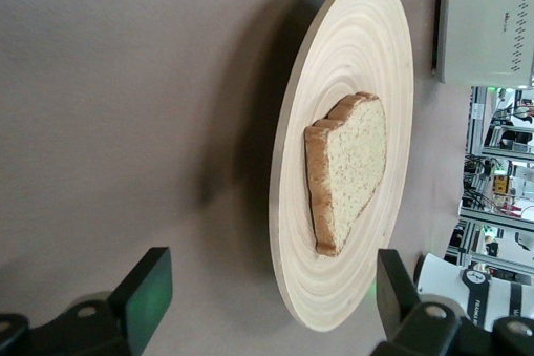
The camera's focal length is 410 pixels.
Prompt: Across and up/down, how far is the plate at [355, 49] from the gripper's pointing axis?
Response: right 5.9 cm, then up 10.9 cm

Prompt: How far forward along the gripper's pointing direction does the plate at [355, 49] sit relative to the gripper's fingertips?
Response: 20.3 cm

